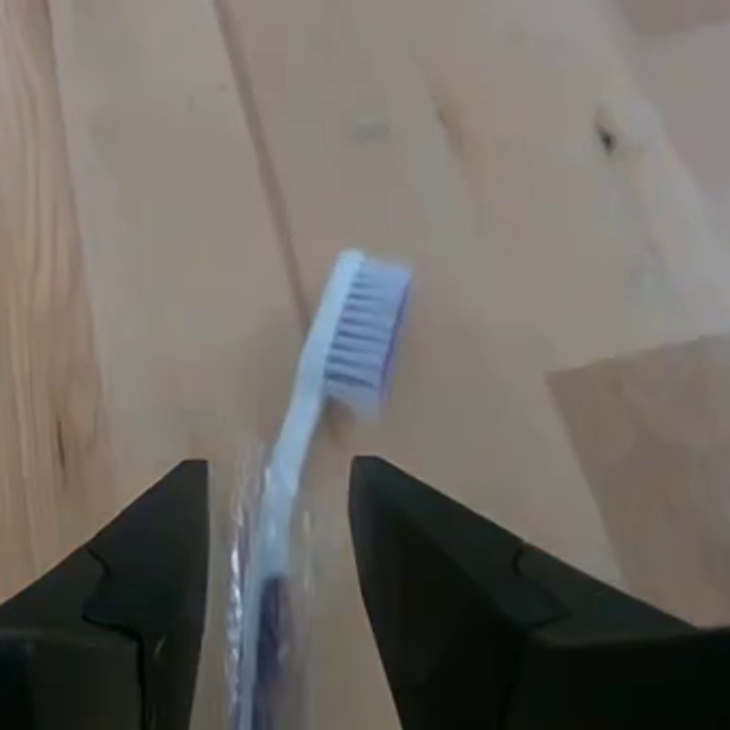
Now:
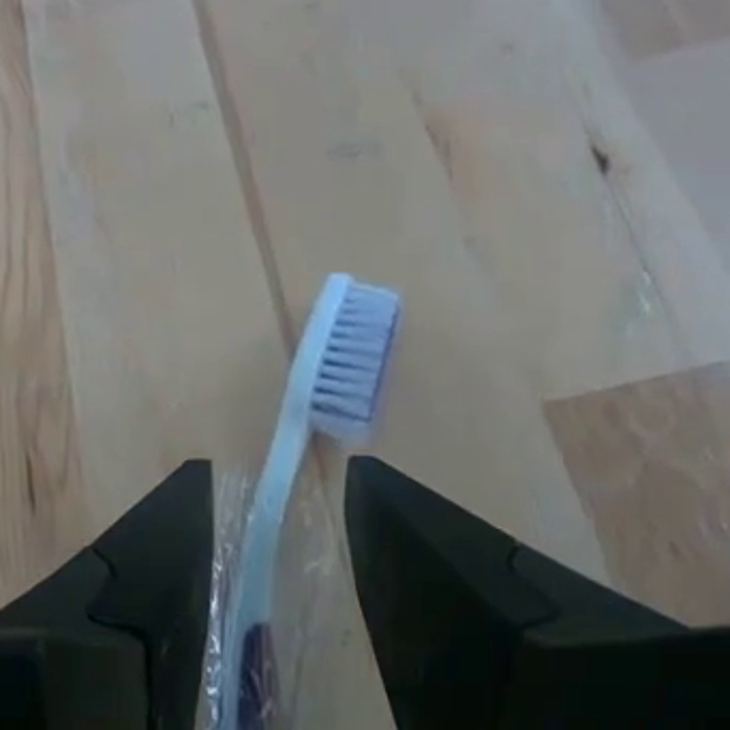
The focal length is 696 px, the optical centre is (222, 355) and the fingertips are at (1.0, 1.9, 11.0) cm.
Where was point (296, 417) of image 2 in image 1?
[311, 385]
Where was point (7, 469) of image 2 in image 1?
[39, 436]
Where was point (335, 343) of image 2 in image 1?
[347, 315]
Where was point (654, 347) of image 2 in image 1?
[653, 320]
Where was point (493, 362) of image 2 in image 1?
[500, 335]
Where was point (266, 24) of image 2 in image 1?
[285, 14]
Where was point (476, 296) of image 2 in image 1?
[484, 270]
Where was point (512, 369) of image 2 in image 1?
[519, 341]
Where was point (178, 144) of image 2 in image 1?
[199, 130]
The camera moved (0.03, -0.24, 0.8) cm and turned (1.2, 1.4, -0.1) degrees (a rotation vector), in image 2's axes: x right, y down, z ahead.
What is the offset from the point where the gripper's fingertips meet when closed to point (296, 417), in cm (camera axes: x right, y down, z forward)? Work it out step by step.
Same point in image 1: (311, 385)
Lens distortion: small
Without the rotation = (311, 385) rotated by (-1.2, -1.4, 0.1) degrees = (294, 400)
Parallax in y = 400 - 417 = -17 px
Pixels from centre = 400 - 355 = 45 px
Depth = (focal length * move down - pixels from centre * move ahead) / parallax = (696 * (-0.24) - 45 * 0.8) / (-17) = (-167.04 - 36) / (-17) = -203.04 / (-17) = 11.9 cm
Right of the camera = (x - centre x) * depth / focal length = (296 - 222) * 11.9 / 696 = 1.3 cm
Down from the camera = (y - centre y) * depth / focal length = (417 - 355) * 11.9 / 696 = 1.1 cm
Offset = (right, down, depth) - fingertips = (1.3, 1.1, 11.9) - (1.0, 1.9, 11.0) = (0.3, -0.8, 0.9) cm
If I closed now, would that point be between the fingertips? maybe
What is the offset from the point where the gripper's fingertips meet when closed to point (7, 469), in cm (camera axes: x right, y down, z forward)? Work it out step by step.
Same point in image 1: (39, 436)
Lens distortion: small
Without the rotation = (39, 436) rotated by (-1.2, -1.4, 0.1) degrees = (20, 451)
Parallax in y = 451 - 469 = -18 px
Pixels from centre = 451 - 355 = 96 px
Depth = (focal length * move down - pixels from centre * move ahead) / parallax = (696 * (-0.24) - 96 * 0.8) / (-18) = (-167.04 - 76.8) / (-18) = -243.84 / (-18) = 13.5 cm
Right of the camera = (x - centre x) * depth / focal length = (7 - 222) * 13.5 / 696 = -4.2 cm
Down from the camera = (y - centre y) * depth / focal length = (469 - 355) * 13.5 / 696 = 2.2 cm
Offset = (right, down, depth) - fingertips = (-4.2, 2.2, 13.5) - (1.0, 1.9, 11.0) = (-5.2, 0.3, 2.5) cm
If I closed now, would that point be between the fingertips? no
